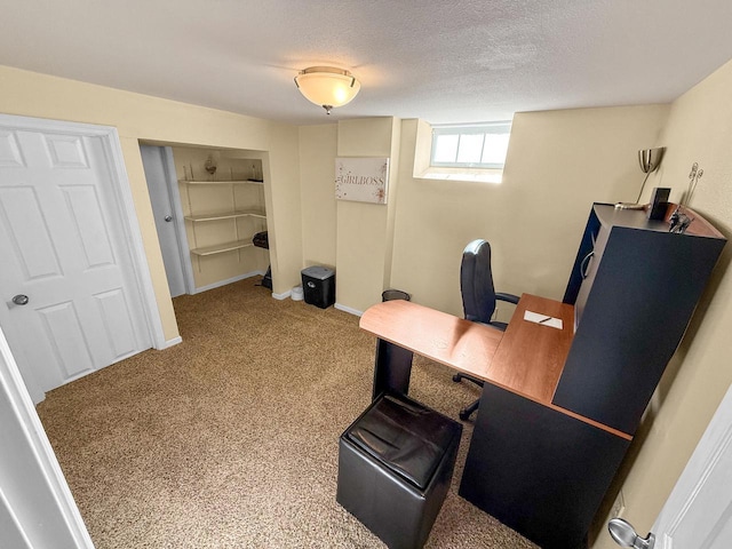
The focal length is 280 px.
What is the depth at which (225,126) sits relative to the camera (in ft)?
9.18

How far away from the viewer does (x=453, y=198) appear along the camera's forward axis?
2.82m

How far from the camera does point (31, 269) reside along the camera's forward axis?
79.2 inches

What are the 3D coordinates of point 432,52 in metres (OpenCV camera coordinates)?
(0.30, -0.99, 1.26)

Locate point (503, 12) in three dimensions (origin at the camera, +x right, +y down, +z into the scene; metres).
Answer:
(0.46, -0.88, 0.94)

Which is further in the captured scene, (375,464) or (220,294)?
(220,294)

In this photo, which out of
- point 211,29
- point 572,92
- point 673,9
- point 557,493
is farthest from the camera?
point 572,92

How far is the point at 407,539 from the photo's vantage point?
1.29 m

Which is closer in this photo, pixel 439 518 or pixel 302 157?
pixel 439 518

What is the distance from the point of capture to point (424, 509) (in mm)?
1222

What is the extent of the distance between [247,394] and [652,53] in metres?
3.05

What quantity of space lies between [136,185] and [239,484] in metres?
2.38

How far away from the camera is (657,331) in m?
0.98

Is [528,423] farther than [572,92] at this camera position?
No

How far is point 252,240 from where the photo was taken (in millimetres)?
4445

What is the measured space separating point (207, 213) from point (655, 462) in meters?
4.65

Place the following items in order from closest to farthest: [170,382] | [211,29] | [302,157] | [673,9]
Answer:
[673,9] < [211,29] < [170,382] < [302,157]

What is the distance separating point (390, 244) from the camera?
3293 millimetres

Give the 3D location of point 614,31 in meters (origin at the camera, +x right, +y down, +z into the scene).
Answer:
(0.90, -0.88, 1.02)

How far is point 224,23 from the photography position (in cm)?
107

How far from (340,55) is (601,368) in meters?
1.75

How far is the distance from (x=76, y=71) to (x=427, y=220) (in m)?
2.82

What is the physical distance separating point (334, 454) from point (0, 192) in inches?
108
